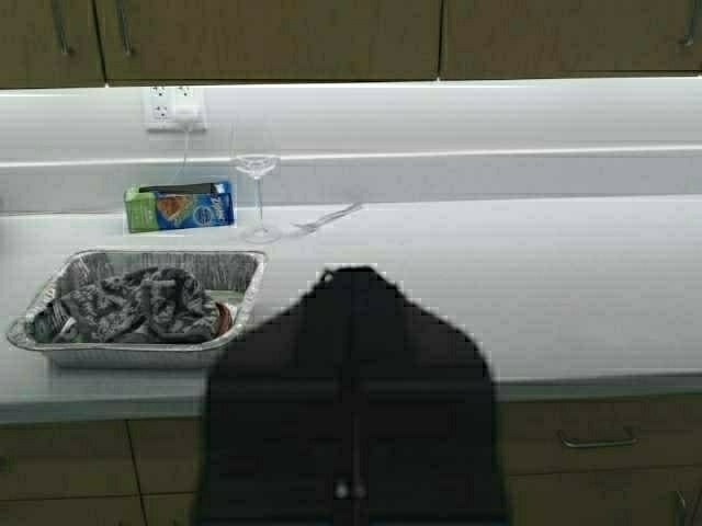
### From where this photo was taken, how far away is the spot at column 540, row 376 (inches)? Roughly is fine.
32

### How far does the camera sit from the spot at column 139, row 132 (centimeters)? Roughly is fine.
118

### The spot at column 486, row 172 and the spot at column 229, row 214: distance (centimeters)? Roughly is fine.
45

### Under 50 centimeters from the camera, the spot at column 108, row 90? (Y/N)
N

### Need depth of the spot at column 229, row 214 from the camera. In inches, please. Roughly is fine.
46

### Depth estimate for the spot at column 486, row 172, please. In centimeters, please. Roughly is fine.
126

